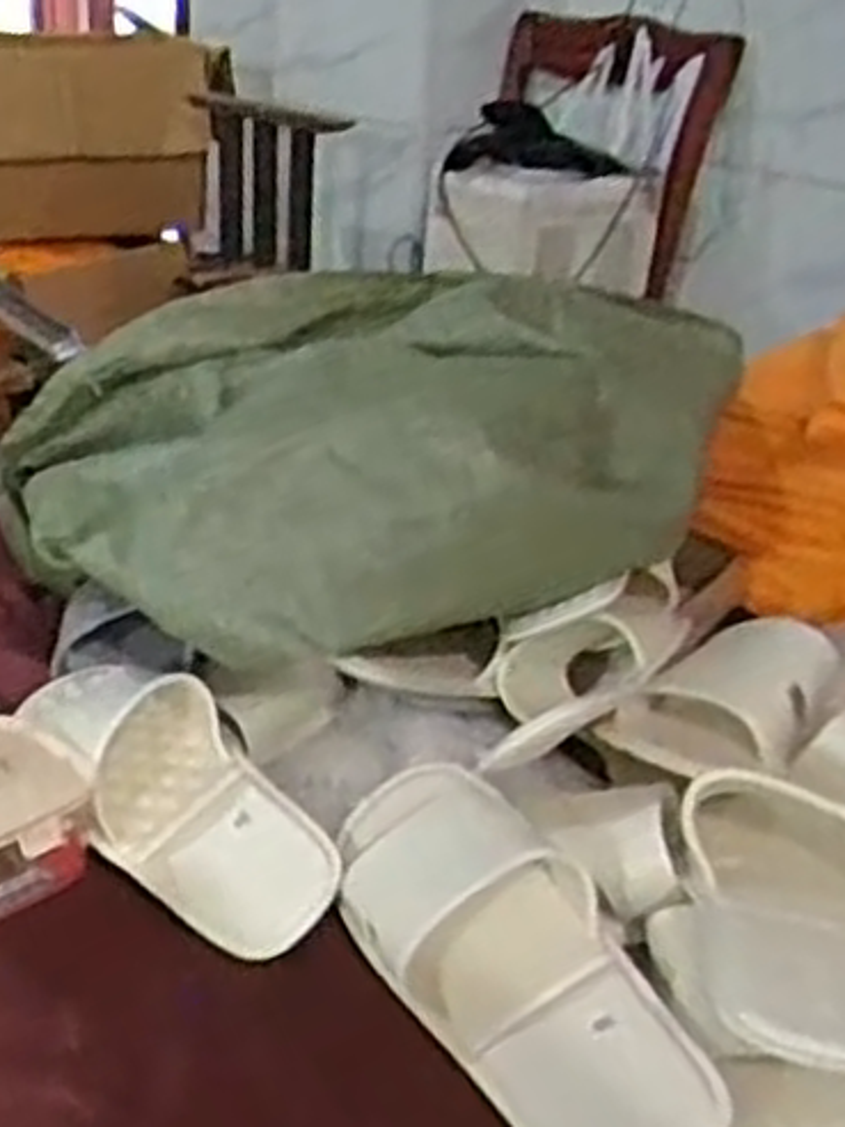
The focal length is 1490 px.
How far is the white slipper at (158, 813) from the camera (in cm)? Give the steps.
Edge pixels: (72, 672), (296, 945)
Physical span parallel to the image plane ≈ 21.7 cm
Span in pixels = √((296 - 72)² + (945 - 672)²) = 353 px
Depth = focal length × physical span / span in pixels = 1490 × 21.7 / 353 = 91.6 cm
